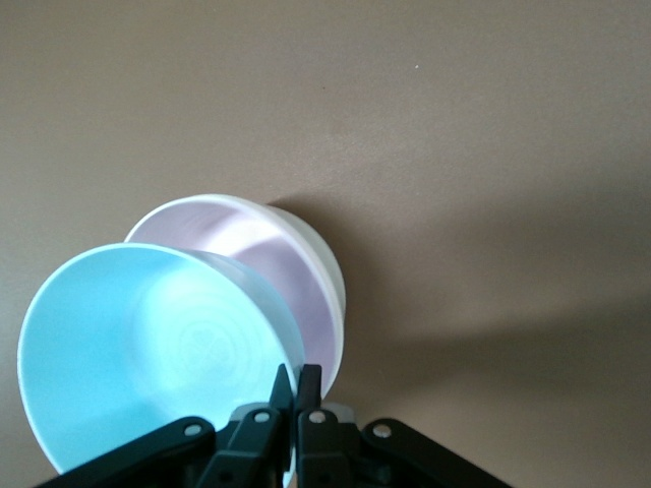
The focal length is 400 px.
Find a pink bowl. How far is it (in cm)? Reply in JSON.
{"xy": [267, 253], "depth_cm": 22.5}
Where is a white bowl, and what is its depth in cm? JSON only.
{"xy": [333, 284], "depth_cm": 21.0}
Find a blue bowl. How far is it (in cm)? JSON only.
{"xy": [143, 347], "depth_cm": 19.0}
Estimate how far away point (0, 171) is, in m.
0.294
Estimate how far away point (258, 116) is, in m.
0.223
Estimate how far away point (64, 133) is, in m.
0.270
